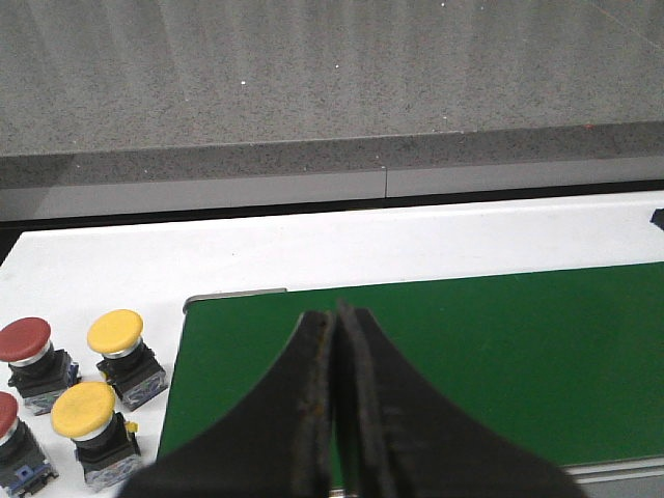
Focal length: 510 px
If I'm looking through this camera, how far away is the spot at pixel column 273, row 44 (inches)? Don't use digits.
twenty-nine inches

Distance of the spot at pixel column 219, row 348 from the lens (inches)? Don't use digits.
fourteen inches

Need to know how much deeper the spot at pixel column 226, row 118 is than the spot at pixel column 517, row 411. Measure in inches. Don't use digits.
ten inches

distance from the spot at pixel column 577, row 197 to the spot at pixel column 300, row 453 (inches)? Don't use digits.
twenty-four inches

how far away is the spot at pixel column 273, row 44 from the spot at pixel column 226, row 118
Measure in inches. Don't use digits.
nine inches

